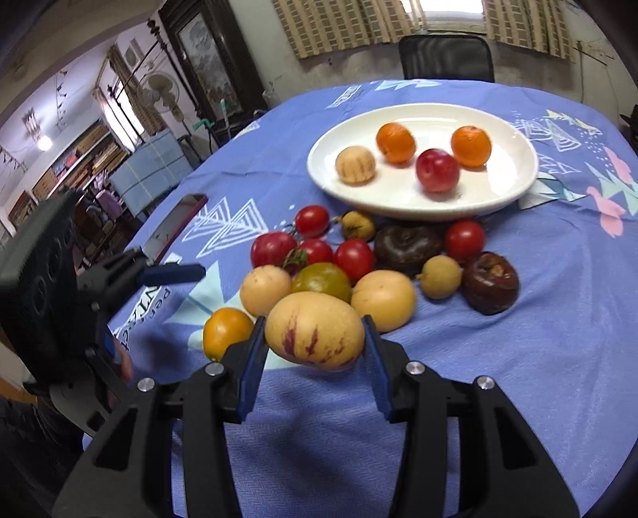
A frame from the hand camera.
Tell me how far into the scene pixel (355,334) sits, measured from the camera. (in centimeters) About 9.9 cm
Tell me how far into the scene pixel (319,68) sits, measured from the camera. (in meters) About 1.158 m
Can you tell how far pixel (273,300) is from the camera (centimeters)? About 15.6 cm
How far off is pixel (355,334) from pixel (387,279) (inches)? About 2.1 in
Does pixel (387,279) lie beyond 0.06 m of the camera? Yes
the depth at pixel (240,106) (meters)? About 1.387 m
